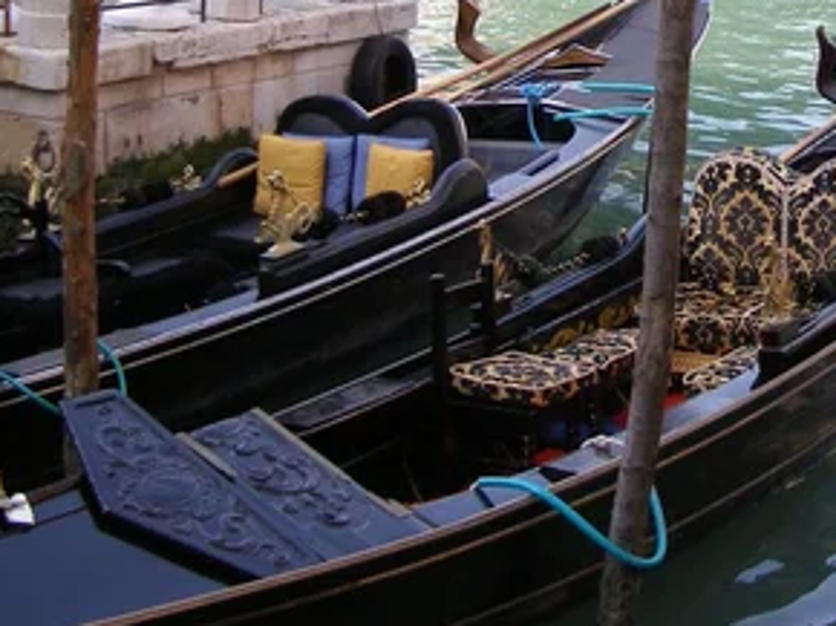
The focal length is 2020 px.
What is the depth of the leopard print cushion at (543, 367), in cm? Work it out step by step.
Opposite edges: (450, 387), (637, 344)
Physical span ≈ 35.1 cm
Apparent span = √((637 − 450)² + (387 − 344)²) = 192 px
Depth = focal length × physical span / apparent span = 2020 × 35.1 / 192 = 369.3 cm
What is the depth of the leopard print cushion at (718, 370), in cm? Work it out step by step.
Opposite edges: (681, 388), (757, 353)
Physical span ≈ 16.1 cm
Apparent span = √((757 − 681)² + (388 − 353)²) = 84 px
Depth = focal length × physical span / apparent span = 2020 × 16.1 / 84 = 387.2 cm
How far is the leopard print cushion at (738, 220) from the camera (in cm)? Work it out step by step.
Opposite edges: (738, 148), (738, 292)
Physical span ≈ 31.8 cm
Apparent span = 292 − 148 = 144 px
Depth = focal length × physical span / apparent span = 2020 × 31.8 / 144 = 446.1 cm
